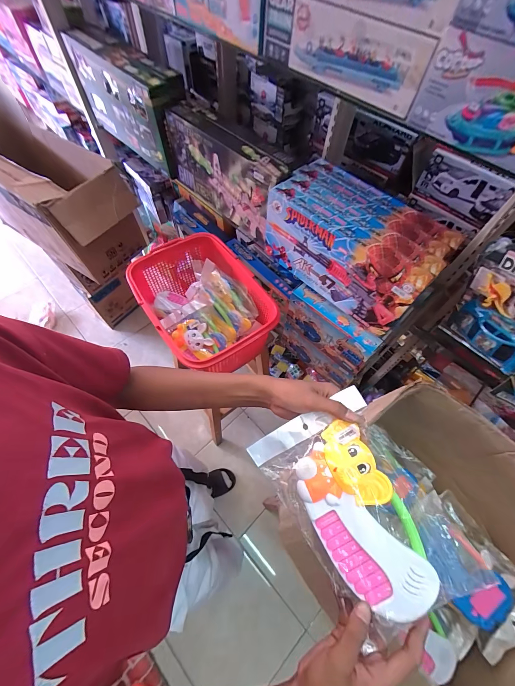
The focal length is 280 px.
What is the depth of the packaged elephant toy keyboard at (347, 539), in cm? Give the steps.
Opposite edges: (290, 420), (419, 618)
Actual size ~ 28.6 cm
Apparent size = sqrt((419 - 290)**2 + (618 - 420)**2) = 236 px
Distance = focal length * actual size / apparent size = 280 * 28.6 / 236 = 33.9 cm
